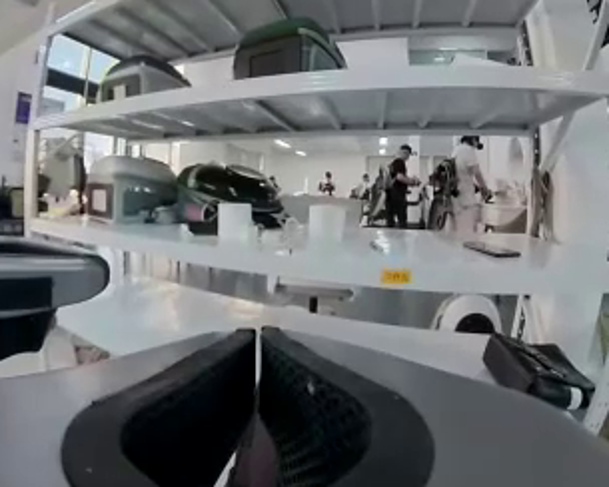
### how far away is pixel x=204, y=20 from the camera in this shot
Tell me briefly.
Maybe 98.1 centimetres.

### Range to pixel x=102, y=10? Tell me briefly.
Approximately 73.9 centimetres.

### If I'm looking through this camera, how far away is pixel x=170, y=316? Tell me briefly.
Close to 120.7 centimetres.

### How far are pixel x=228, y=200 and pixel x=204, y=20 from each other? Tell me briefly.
That's roughly 76.6 centimetres.

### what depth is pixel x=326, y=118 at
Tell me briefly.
The camera is 103.5 centimetres from pixel x=326, y=118.

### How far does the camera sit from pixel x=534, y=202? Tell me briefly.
Close to 104.1 centimetres.

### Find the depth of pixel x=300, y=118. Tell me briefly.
About 105.4 centimetres.

